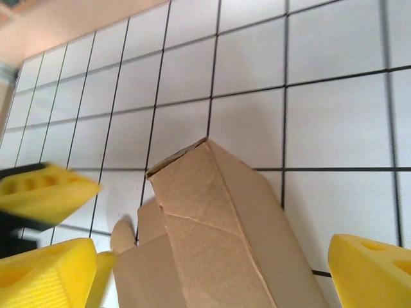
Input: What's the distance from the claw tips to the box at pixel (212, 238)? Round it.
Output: 5 cm
